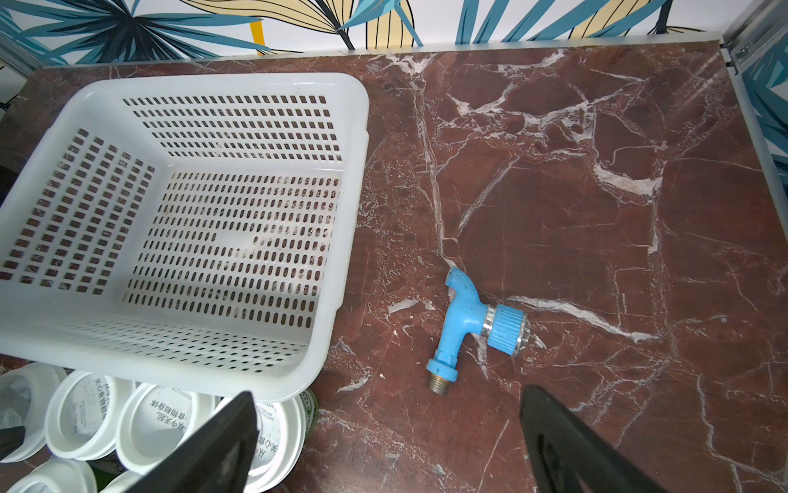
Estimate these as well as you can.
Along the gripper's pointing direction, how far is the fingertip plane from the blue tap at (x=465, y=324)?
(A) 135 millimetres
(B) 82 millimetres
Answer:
(A)
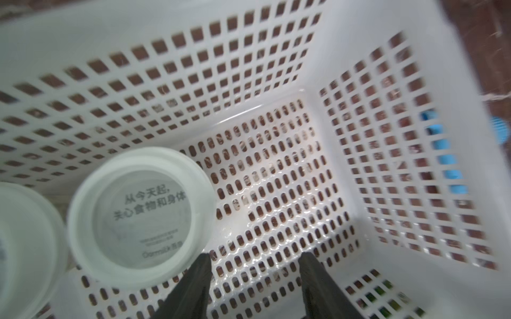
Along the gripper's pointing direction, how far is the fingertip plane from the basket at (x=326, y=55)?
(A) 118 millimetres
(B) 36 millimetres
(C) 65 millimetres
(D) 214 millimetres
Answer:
(A)
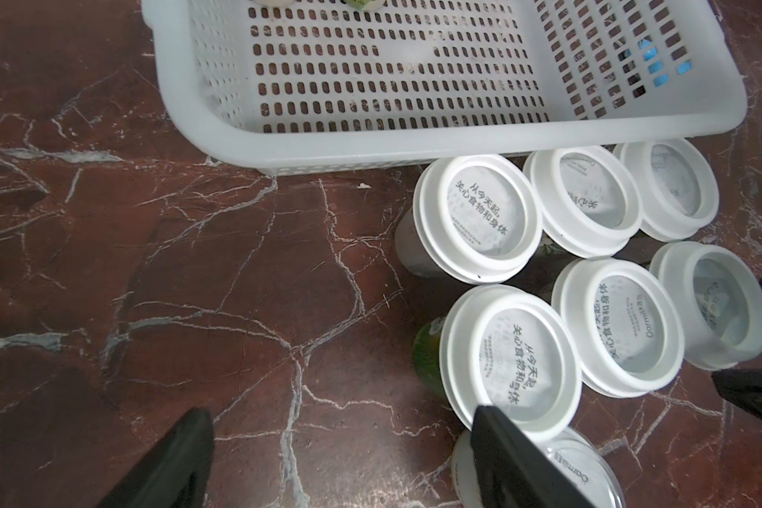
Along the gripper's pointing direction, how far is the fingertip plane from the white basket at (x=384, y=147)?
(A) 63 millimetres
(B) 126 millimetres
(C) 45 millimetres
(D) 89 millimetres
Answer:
(D)
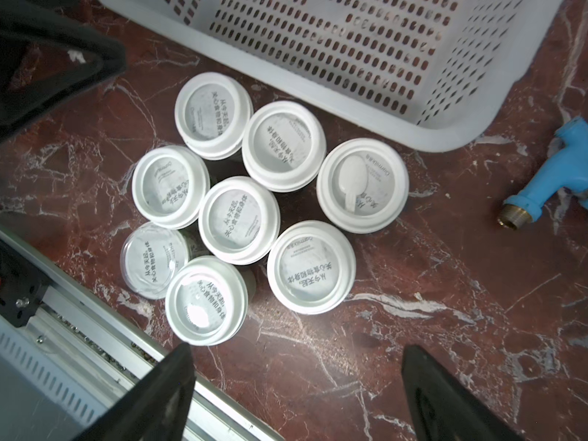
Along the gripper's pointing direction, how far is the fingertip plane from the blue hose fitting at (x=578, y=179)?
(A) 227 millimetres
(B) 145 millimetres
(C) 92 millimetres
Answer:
(B)
